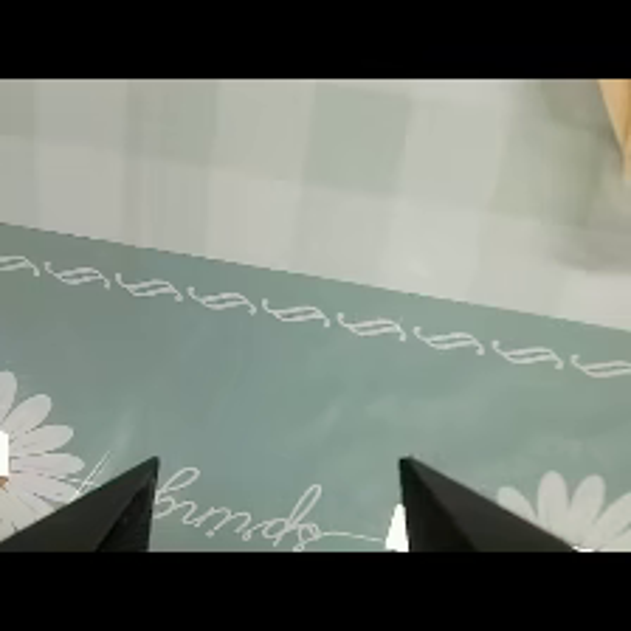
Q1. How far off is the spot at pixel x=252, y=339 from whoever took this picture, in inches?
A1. Around 12.3 inches.

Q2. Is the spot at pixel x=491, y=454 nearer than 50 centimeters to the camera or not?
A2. yes

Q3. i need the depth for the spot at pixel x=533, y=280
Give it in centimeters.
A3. The camera is 28.3 centimeters from the spot at pixel x=533, y=280.

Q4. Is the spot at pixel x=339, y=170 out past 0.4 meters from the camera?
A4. no

